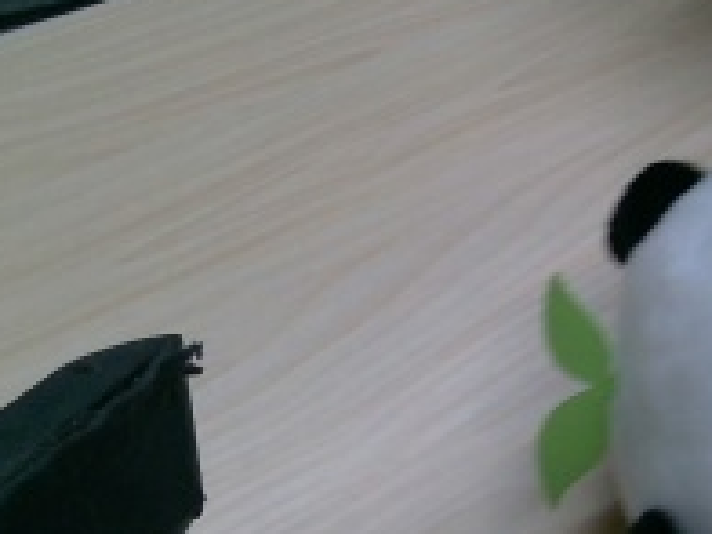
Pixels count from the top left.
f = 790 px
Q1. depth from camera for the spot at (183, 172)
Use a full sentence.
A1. Seen from the camera, the spot at (183, 172) lies at a depth of 13.9 inches.

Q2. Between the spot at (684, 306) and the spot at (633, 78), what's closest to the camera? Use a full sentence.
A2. Checking the spot at (684, 306) against the spot at (633, 78), the one with less depth is the spot at (684, 306).

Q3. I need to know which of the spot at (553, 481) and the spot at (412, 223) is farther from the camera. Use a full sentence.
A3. Comparing the spot at (553, 481) with the spot at (412, 223), the object at greater depth is the spot at (412, 223).

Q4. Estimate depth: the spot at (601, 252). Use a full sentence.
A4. From the viewpoint of this photo, the spot at (601, 252) is 11.5 inches away.

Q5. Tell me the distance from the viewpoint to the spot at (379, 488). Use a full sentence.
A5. As far as I can tell, the spot at (379, 488) is 9.7 inches from the camera.

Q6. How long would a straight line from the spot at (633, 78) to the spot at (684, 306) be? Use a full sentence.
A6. The distance of the spot at (633, 78) from the spot at (684, 306) is about 8.4 inches.

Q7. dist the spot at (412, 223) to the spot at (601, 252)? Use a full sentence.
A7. A straight line from the spot at (412, 223) to the spot at (601, 252) would be 2.9 inches long.

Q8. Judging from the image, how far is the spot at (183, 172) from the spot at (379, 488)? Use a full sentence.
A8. In the real scene, the spot at (183, 172) and the spot at (379, 488) are separated by 6.7 inches, point to point.

